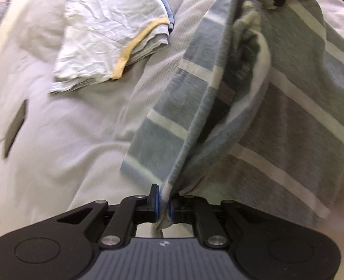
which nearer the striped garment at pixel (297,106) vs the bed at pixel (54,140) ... striped garment
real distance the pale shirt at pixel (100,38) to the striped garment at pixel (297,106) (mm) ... 304
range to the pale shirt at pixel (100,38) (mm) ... 259
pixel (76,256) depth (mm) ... 47
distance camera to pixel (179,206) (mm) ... 99
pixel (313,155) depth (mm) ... 148
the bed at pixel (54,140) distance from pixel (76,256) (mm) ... 294
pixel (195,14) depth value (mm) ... 195
